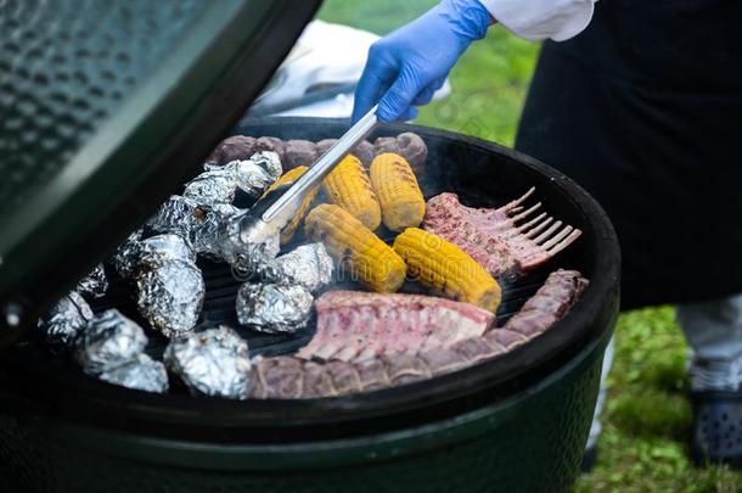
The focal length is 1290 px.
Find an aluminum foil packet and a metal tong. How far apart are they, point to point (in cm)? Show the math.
Aluminum foil packet: pixel (212, 363), depth ≈ 131.4 cm
Metal tong: pixel (303, 185), depth ≈ 148.9 cm
Offset across the image ≈ 20.8 cm
Depth offset = 148.9 − 131.4 = 17.5 cm
Distance = √(offset across the image² + depth offset²) = √(20.8² + 17.5²) = 27.2 cm
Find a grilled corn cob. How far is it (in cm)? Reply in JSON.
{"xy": [447, 269], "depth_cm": 149.2}
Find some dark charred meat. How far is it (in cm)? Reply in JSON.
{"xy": [420, 363], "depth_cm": 132.6}
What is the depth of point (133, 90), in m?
1.160
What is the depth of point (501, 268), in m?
1.554
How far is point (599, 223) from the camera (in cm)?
154.6
